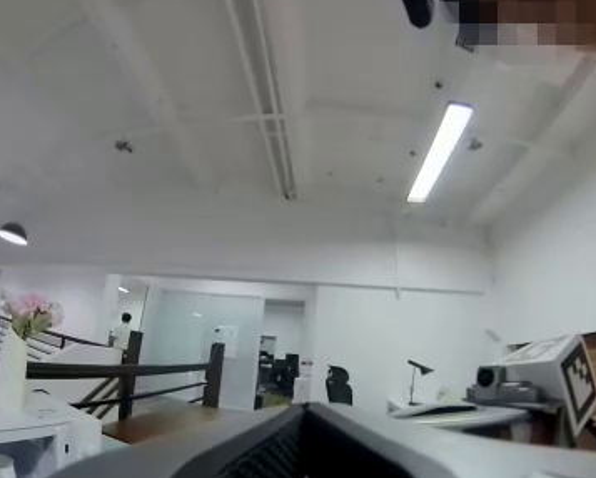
Query: From the camera, how far is pixel [87, 119]? (Unit: m) Format: JSON
Result: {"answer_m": 2.58}
Query: Which one is farther, camera-wise: pixel [104, 152] or pixel [520, 323]? Format: JSON
Result: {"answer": "pixel [104, 152]"}
Query: depth from camera for pixel [271, 132]
(Unit: m) Format: JSON
Result: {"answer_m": 2.69}
